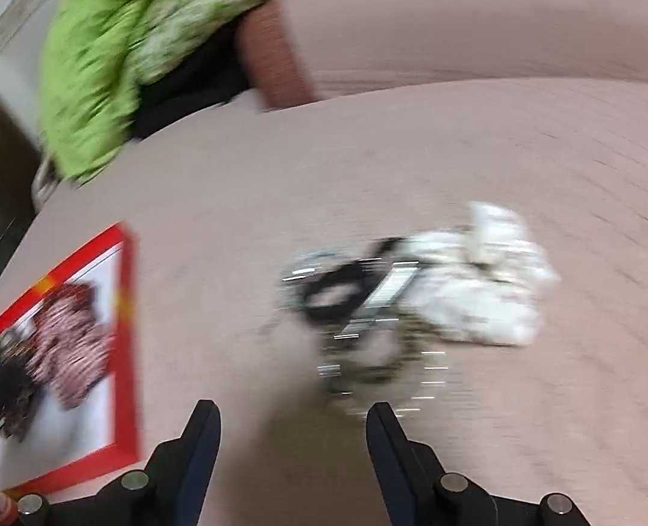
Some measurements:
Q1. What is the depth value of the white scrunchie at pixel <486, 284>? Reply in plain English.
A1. I'd say 174 millimetres.

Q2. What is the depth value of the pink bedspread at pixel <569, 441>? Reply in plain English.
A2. I'd say 134 millimetres.

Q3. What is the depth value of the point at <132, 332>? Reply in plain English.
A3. I'd say 268 millimetres.

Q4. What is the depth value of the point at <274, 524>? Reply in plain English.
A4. I'd say 148 millimetres.

